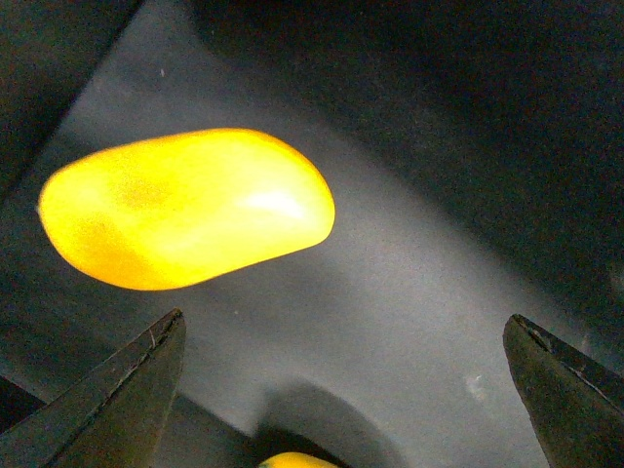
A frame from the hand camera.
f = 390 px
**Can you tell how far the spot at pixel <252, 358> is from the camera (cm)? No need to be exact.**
20 centimetres

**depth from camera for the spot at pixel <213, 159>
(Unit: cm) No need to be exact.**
15 centimetres

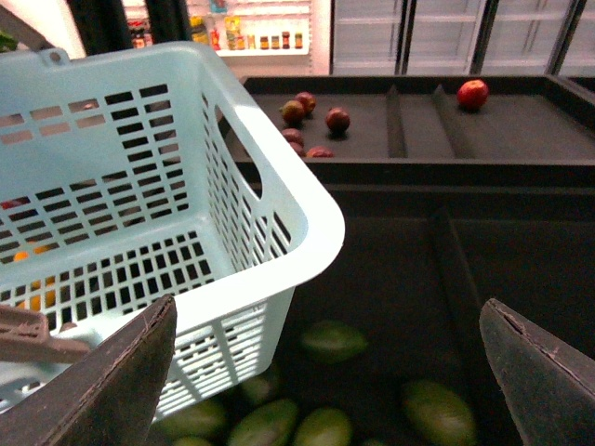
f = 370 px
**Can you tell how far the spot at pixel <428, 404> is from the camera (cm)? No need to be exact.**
39 centimetres

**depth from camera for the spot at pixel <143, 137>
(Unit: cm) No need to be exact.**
35 centimetres

